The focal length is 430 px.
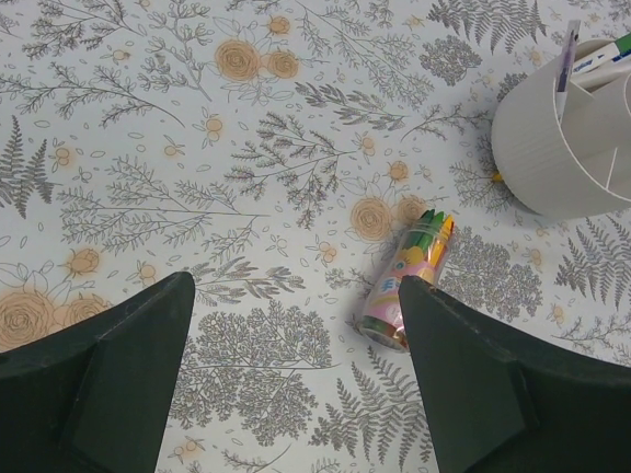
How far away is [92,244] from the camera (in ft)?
1.013

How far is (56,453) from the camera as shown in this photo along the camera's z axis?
0.222 feet

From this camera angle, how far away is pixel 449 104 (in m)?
0.433

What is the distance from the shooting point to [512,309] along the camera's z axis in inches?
16.23

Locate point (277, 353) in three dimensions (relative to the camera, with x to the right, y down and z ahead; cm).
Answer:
(-3.0, 9.1, 33.7)

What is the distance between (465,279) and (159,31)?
13.67 inches

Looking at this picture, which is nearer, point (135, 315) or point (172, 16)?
point (135, 315)

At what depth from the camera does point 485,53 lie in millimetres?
461

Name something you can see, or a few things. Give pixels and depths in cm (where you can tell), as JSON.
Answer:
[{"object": "pink-orange patterned tube", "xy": [391, 292]}, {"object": "white bowl", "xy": [554, 146], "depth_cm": 34.8}]

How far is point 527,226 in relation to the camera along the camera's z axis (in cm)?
43.6

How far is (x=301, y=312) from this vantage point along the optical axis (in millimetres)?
349

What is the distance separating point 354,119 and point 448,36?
0.154 meters

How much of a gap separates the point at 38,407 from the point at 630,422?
0.079 m

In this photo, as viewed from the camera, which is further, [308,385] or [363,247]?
[363,247]

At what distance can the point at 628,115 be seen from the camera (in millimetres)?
333

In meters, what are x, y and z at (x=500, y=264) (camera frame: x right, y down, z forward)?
(0.177, 0.027, 0.417)

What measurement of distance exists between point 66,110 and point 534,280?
0.442m

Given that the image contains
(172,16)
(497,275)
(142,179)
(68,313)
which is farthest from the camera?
(497,275)
